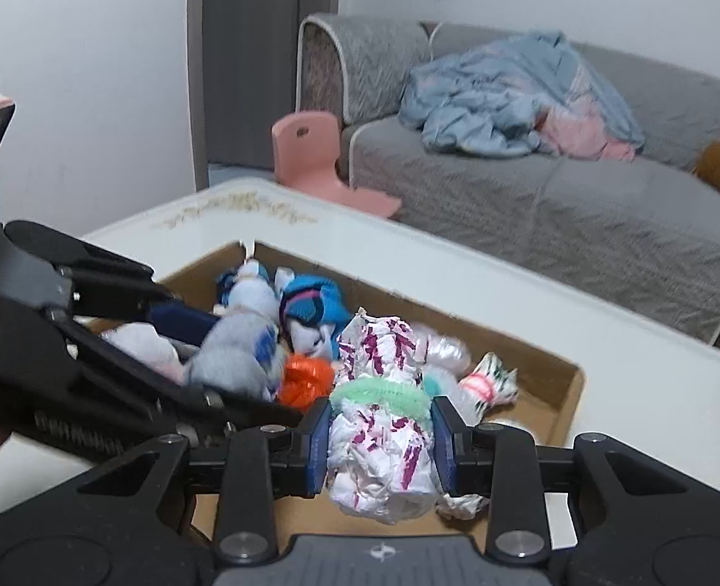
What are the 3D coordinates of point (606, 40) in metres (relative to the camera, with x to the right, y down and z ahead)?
(0.900, -0.942, 1.356)

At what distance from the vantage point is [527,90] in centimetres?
126.8

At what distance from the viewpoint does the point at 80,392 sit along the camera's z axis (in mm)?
115

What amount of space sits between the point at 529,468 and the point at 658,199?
1.205m

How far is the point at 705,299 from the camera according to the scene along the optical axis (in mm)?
903

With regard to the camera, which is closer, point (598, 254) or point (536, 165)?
point (598, 254)

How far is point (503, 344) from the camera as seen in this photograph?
0.320 m

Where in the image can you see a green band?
(382,398)

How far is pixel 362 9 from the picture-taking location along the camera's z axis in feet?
6.226

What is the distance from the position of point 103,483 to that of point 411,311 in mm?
297

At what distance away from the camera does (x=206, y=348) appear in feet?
0.633

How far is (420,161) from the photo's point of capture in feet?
4.125

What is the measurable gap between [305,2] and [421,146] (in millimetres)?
1246

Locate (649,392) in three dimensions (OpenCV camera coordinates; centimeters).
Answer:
(24.6, 8.5, 33.3)

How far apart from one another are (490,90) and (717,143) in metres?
0.790

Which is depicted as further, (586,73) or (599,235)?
(586,73)

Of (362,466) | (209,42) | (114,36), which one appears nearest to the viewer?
(362,466)

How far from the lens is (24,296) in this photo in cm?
13.2
